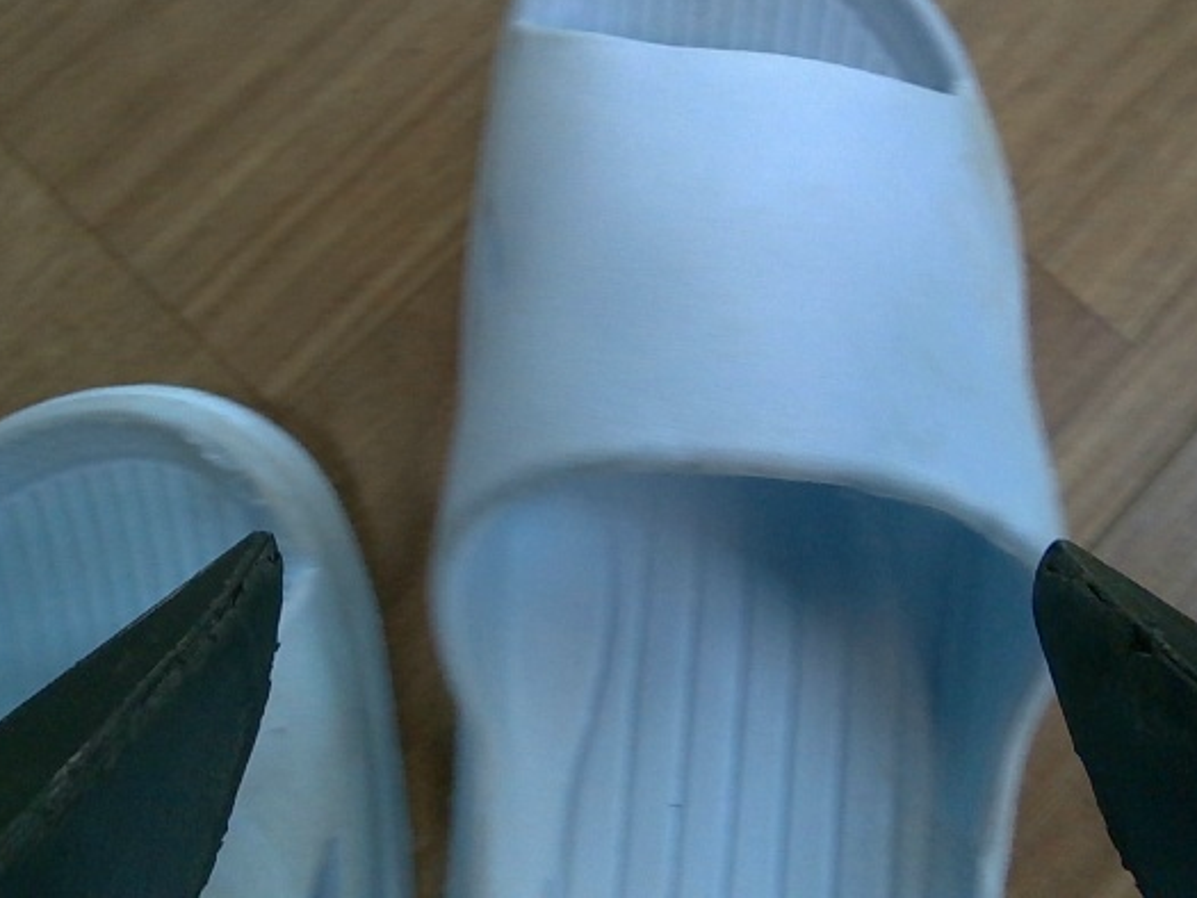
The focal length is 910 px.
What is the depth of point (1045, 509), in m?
0.117
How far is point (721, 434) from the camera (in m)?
0.105
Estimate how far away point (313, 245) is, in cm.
17.2
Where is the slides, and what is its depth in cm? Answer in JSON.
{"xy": [755, 260], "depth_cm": 11.6}
